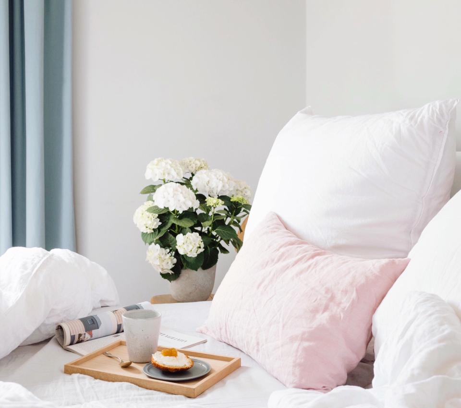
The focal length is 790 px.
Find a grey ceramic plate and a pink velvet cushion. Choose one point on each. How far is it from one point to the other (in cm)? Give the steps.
Grey ceramic plate: pixel (180, 375), depth ≈ 165.8 cm
Pink velvet cushion: pixel (299, 306), depth ≈ 169.2 cm
Offset across the image ≈ 28.8 cm
Depth offset = 169.2 - 165.8 = 3.4 cm
Total distance = √(offset across the image² + depth offset²) = √(28.8² + 3.4²) = 29.0 cm
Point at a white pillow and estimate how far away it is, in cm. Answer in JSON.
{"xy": [360, 178], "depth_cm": 189.7}
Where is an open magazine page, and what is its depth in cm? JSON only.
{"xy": [112, 332], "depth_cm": 198.5}
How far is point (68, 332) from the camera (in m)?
1.885
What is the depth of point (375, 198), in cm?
187.8
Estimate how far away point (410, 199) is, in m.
1.851
